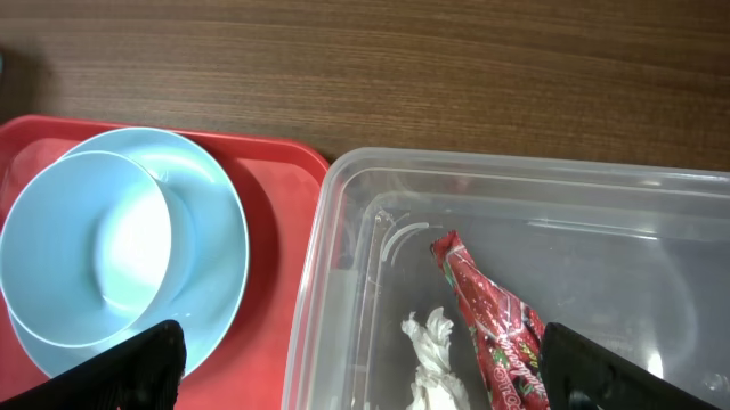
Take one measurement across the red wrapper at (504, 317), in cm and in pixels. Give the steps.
Real size ≈ 3.7 cm
Edge pixels: (470, 331), (530, 308)
Apparent size = √((530 - 470)² + (331 - 308)²) = 64 px
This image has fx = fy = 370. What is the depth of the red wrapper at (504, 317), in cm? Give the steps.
Distance = focal length · real size / apparent size = 370 · 3.7 / 64 = 21.4 cm
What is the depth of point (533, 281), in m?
0.23
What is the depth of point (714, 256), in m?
0.22
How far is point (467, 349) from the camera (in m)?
0.23
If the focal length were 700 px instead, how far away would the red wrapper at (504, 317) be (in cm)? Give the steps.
Distance = focal length · real size / apparent size = 700 · 3.7 / 64 = 40.5 cm
